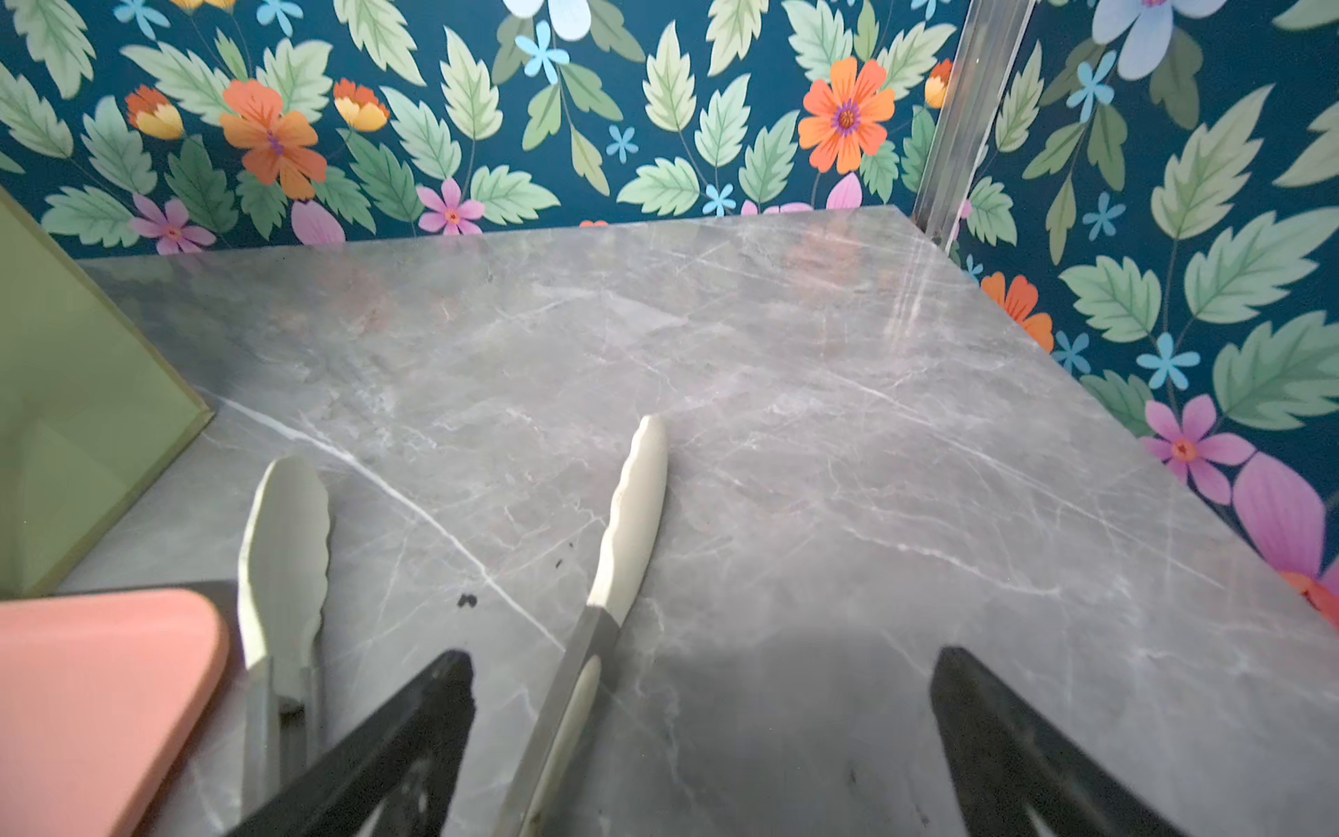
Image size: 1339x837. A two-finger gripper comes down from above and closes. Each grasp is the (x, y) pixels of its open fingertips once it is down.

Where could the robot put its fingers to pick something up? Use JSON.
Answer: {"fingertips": [[233, 632], [342, 596]]}

